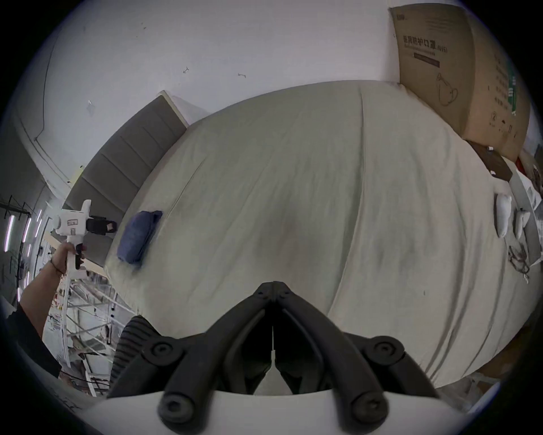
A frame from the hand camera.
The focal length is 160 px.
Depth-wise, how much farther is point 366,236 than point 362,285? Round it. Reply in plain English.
Point 366,236 sits 0.03 meters further back.
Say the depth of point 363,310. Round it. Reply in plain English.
Around 0.17 meters.
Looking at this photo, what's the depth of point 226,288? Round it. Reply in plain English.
Close to 0.25 meters.
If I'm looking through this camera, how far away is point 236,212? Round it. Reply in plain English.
The depth is 0.33 meters.
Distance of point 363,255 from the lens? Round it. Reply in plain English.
Point 363,255 sits about 0.20 meters away.
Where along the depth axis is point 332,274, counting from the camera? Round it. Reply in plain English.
Somewhere near 0.21 meters.
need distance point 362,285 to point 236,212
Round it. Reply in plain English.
Estimated: 0.26 meters.
